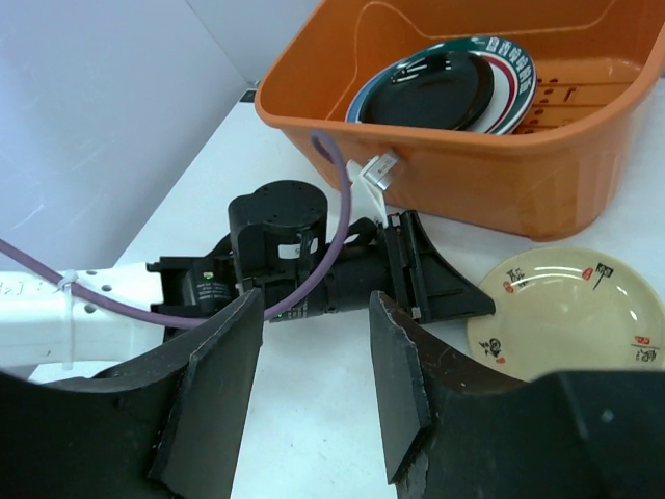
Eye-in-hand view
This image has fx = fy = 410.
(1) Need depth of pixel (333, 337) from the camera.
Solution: 45.7 cm
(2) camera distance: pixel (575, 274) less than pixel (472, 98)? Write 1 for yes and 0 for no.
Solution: 1
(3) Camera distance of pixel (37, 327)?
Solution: 25.9 cm
